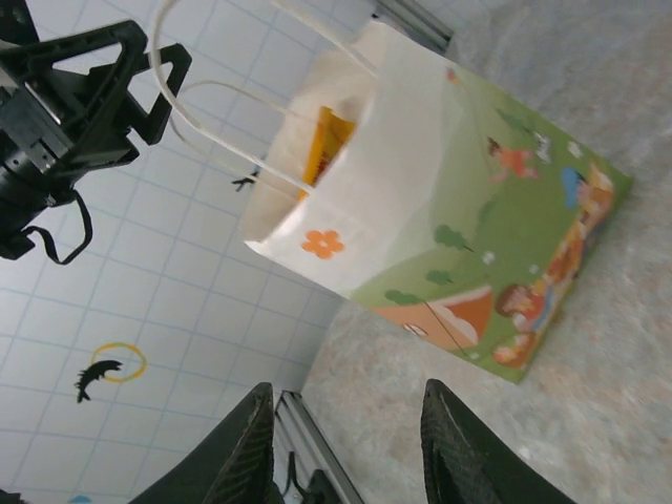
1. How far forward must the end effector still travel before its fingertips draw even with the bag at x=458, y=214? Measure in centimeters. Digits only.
16.8
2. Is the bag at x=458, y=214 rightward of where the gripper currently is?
yes
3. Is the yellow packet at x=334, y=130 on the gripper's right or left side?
left
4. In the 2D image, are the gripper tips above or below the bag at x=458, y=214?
below
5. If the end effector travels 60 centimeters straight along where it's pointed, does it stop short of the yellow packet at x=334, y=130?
no
